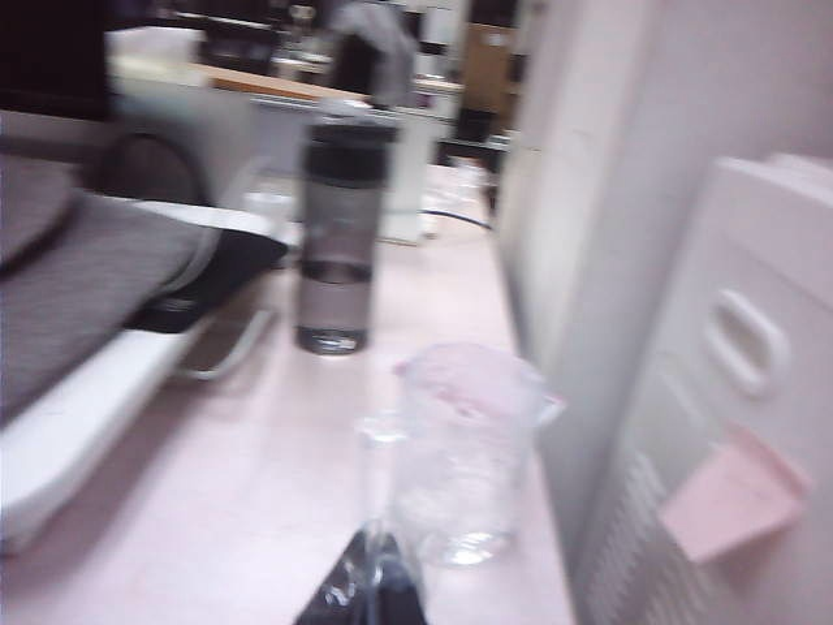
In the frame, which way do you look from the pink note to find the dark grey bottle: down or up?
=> up
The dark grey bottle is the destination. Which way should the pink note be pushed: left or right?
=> left
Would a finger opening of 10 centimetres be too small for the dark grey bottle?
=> No
